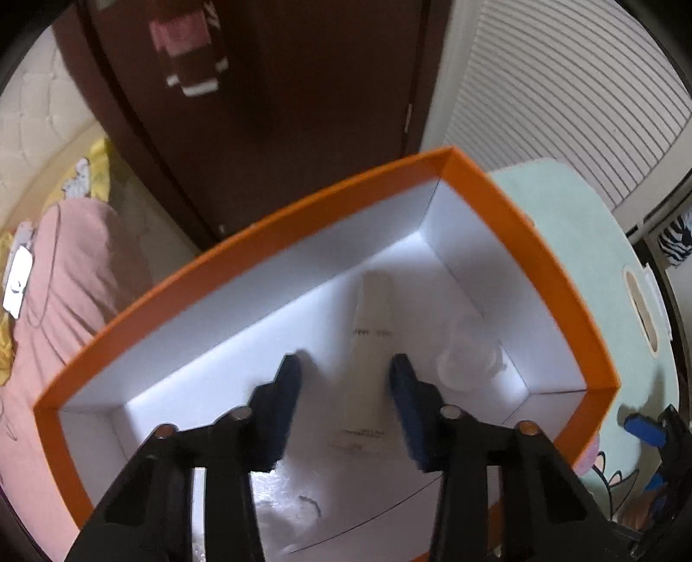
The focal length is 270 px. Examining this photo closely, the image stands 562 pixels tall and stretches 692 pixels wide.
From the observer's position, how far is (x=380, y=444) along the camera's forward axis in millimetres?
112

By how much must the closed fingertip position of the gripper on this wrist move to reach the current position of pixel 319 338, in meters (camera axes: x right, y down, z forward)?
(-0.013, -0.012, 0.001)

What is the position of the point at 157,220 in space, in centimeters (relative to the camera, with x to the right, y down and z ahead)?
(-47.9, -18.5, 53.5)

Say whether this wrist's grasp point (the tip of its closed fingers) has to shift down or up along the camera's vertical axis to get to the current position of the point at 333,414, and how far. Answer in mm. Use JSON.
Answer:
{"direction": "down", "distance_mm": 23}

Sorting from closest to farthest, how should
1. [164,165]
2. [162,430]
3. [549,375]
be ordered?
1. [162,430]
2. [549,375]
3. [164,165]

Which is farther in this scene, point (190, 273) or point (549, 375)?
point (549, 375)

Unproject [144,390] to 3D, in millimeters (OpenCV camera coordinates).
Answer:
(-118, 57, 115)

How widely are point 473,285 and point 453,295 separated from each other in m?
0.014

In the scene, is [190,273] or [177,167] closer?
[190,273]

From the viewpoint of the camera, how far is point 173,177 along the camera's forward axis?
1.662 ft

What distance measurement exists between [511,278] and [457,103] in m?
0.727

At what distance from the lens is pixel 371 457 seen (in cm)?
11.1

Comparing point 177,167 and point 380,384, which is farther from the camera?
point 177,167

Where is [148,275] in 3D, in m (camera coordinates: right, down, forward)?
(-0.385, -0.036, 0.417)

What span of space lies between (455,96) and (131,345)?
2.697ft

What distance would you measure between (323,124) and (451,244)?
0.610 m

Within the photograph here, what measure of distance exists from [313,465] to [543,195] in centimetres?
26.5

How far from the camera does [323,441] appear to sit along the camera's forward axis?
11.4 centimetres

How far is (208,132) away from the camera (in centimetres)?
45.3

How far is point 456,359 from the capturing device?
0.127 m

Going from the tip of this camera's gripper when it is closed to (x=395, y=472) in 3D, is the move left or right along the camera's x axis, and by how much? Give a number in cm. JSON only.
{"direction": "right", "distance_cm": 2.5}

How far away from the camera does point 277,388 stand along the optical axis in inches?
3.63

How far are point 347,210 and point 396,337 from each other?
0.224 ft

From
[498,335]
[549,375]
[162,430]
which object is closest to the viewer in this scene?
[162,430]

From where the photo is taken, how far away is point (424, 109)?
24.64 inches

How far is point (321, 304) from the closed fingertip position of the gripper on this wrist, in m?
0.032

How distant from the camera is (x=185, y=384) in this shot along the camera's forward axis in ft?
0.395
